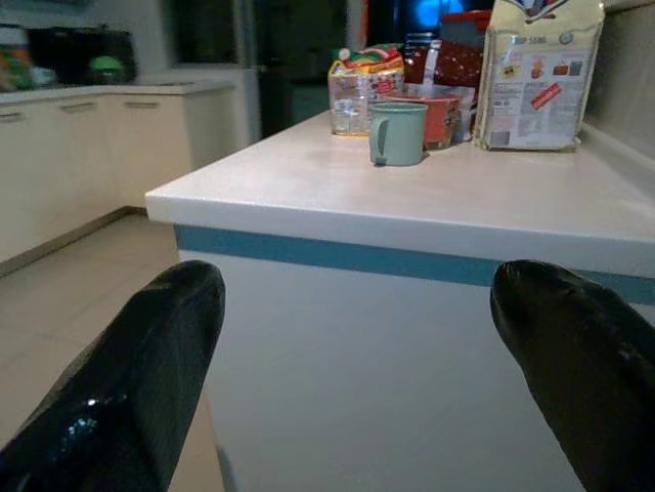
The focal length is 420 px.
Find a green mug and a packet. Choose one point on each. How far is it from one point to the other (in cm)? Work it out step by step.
Green mug: pixel (396, 131), depth ≈ 55.7 cm
Packet: pixel (537, 73), depth ≈ 60.0 cm
Offset across the image ≈ 23.5 cm
Depth offset = 60.0 - 55.7 = 4.3 cm
Straight-line distance = √(offset across the image² + depth offset²) = √(23.5² + 4.3²) = 23.9 cm
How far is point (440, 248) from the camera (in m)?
0.394
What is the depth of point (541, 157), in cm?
60.9
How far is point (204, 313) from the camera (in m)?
0.088
